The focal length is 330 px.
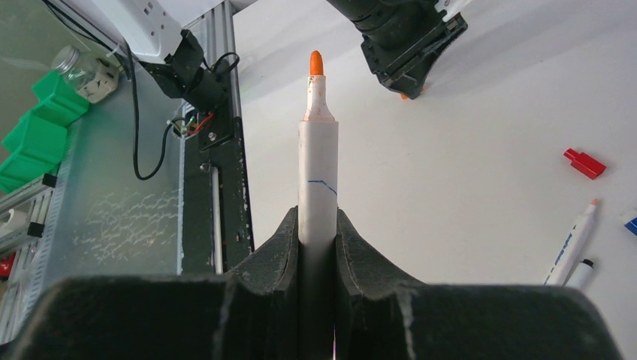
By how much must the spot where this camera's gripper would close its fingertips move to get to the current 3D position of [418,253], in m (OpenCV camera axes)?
(0.104, 0.061, 0.192)

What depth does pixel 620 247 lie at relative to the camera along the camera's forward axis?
274 mm

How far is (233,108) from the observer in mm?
568

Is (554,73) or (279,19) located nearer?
(554,73)

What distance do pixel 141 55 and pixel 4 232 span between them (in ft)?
1.960

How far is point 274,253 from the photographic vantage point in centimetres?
9.4

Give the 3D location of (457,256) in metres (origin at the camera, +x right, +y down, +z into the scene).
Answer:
(0.138, 0.077, 0.325)

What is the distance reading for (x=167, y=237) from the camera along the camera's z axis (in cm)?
50.5

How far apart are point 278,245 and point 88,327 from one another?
70mm

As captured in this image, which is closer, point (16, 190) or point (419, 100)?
point (419, 100)

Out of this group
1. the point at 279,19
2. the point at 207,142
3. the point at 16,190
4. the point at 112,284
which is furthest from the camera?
the point at 16,190

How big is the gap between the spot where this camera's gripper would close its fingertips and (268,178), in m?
0.332

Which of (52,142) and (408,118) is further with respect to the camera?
(52,142)

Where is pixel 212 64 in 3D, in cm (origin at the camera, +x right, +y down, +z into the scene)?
(-21.4, -22.9, 63.7)

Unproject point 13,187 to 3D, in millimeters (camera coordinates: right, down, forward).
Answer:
(-721, 17, 752)

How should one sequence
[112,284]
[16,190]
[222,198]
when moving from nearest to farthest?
[112,284], [222,198], [16,190]

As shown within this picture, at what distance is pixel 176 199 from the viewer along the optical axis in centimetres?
53.1

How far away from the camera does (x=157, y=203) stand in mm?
549

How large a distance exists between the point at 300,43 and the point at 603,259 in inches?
20.04

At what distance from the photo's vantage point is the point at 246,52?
628 mm

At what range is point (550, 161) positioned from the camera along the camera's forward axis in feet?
1.063

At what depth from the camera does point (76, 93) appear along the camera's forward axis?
77.4 centimetres

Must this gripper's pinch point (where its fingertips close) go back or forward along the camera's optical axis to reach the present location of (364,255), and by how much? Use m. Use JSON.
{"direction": "back", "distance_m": 0.057}

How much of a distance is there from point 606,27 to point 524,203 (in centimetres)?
22.8

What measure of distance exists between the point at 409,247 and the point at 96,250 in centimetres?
54.3

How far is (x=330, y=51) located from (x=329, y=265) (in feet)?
1.603

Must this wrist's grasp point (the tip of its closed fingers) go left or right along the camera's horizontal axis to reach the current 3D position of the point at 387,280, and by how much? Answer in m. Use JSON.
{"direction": "right", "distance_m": 0.017}
